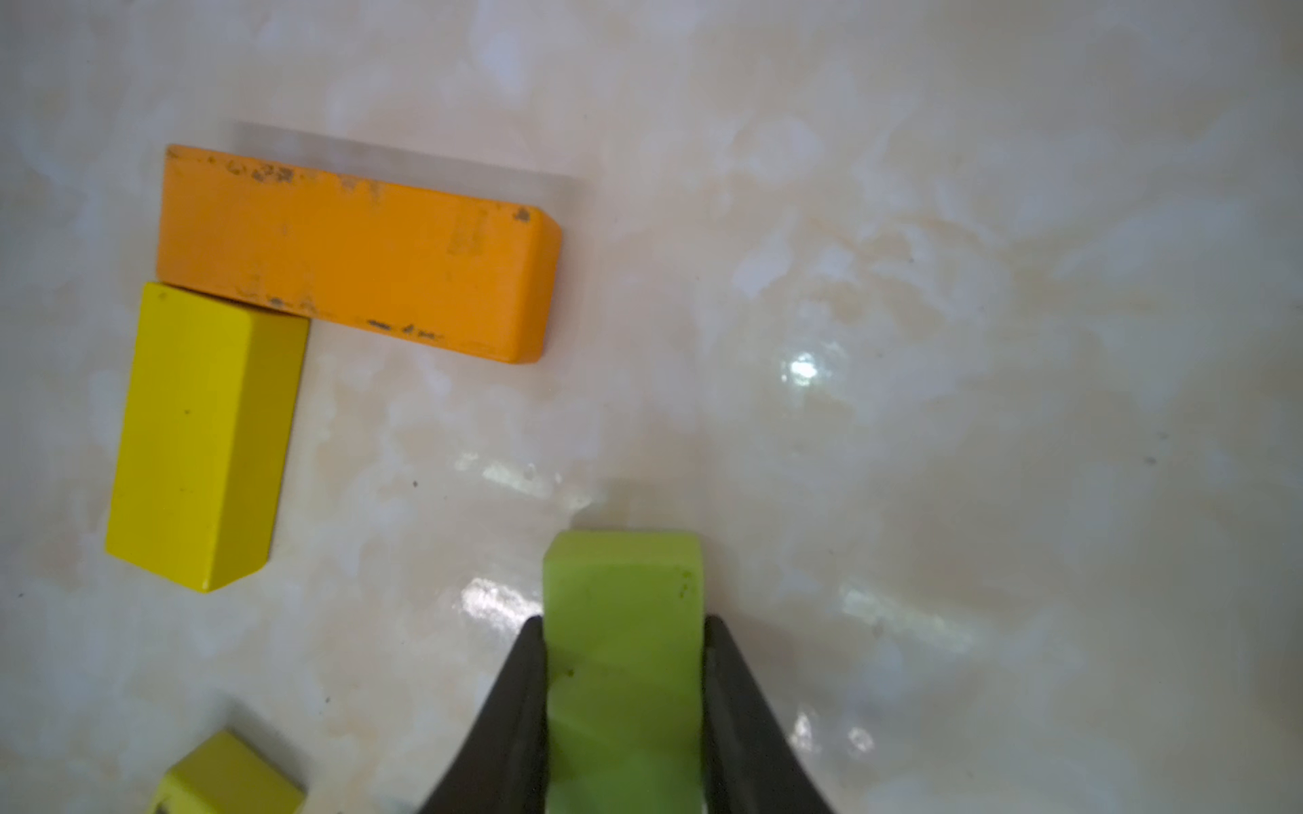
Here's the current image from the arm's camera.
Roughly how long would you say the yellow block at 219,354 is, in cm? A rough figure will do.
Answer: 6
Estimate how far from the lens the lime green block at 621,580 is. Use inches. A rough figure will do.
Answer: 3
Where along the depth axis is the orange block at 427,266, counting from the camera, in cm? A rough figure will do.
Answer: 9
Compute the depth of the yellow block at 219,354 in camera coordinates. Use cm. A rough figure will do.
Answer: 10
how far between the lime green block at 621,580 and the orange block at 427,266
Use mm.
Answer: 67
